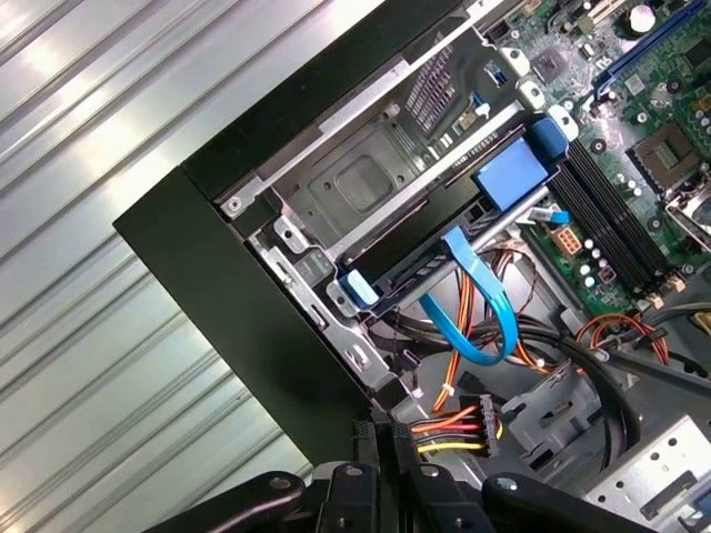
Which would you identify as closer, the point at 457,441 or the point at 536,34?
the point at 457,441

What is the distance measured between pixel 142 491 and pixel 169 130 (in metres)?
0.288

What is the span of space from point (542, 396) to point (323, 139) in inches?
9.05

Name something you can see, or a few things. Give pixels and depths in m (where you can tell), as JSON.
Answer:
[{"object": "blue flat cable", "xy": [508, 323]}, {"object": "disk", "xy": [428, 268], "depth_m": 0.199}, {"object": "metal drive cage", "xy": [356, 183], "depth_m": 0.342}]

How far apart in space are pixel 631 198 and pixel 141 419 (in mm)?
422

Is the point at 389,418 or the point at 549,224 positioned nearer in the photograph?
the point at 389,418

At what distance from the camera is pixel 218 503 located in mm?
92

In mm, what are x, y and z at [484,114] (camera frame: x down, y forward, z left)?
(-83, 229, -68)

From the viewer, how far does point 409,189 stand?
0.630ft

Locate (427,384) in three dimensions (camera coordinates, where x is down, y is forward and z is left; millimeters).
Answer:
(90, 353, -57)

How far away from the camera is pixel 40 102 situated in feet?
1.093

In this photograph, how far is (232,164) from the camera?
0.557 feet

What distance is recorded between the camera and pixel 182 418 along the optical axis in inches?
13.73

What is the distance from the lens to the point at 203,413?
0.349 meters

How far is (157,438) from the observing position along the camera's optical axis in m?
0.348

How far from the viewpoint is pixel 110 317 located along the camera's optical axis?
34.4 centimetres

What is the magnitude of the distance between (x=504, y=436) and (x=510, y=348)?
0.152 metres

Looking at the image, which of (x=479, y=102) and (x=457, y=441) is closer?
(x=457, y=441)
